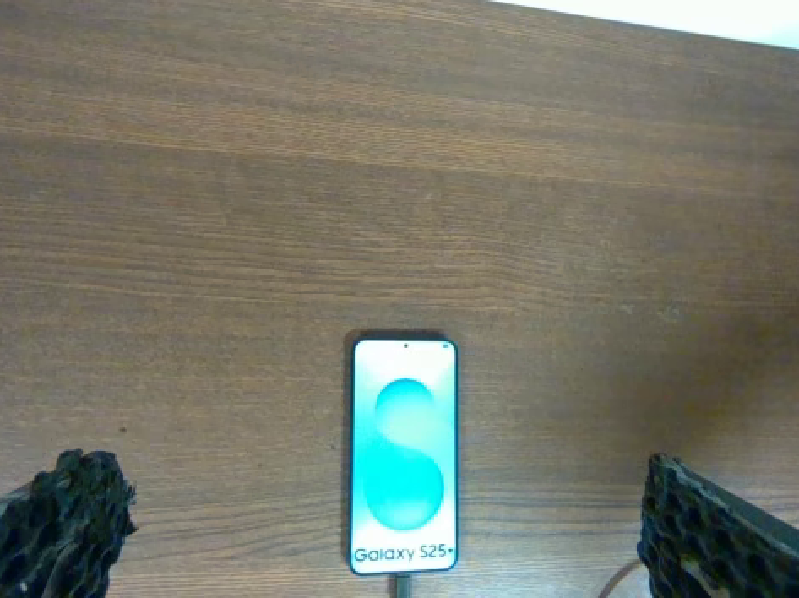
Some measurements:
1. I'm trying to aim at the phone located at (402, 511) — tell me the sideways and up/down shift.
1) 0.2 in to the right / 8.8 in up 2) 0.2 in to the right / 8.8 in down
2
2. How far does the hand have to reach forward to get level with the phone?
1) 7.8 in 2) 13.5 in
1
